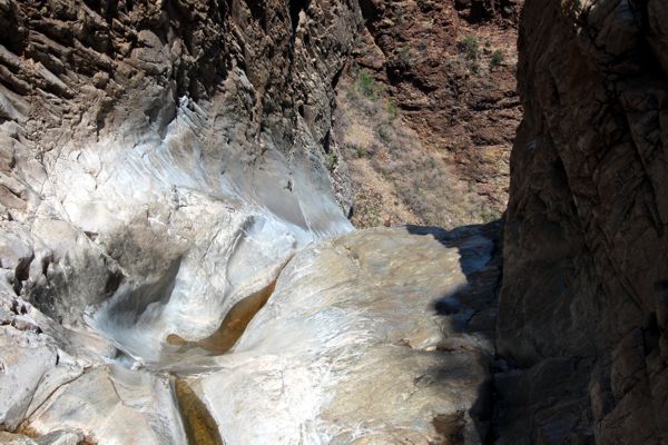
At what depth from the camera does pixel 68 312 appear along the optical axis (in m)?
7.12

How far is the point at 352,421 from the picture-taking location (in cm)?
589

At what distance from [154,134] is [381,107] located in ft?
46.8

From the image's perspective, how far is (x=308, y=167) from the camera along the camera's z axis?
620 inches

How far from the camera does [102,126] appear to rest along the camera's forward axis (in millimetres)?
9258

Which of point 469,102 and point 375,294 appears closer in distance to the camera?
point 375,294

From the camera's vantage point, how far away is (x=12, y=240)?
649 cm

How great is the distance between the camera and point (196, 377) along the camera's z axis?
21.8 feet

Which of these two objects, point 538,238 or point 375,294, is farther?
point 375,294

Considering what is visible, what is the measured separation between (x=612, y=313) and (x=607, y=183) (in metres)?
0.85

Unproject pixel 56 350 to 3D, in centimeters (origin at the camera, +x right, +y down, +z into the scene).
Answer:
(-241, 111, 579)

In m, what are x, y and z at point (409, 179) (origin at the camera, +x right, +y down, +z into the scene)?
(2.46, -1.41, 21.91)

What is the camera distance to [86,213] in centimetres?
806

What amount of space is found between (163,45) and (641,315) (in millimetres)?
8886

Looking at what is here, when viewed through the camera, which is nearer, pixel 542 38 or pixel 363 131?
pixel 542 38

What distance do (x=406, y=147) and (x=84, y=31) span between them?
49.4 feet

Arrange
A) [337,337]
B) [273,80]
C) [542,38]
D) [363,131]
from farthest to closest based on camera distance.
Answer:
[363,131] > [273,80] > [337,337] > [542,38]

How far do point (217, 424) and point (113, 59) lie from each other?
585 centimetres

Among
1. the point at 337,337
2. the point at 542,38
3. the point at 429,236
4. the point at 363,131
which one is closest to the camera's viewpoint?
the point at 542,38

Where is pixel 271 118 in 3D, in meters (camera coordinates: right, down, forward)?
(-1.34, -2.22, 14.26)

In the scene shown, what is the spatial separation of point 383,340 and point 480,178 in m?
17.5

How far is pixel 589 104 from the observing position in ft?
15.3

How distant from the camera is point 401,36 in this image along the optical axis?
80.6 feet
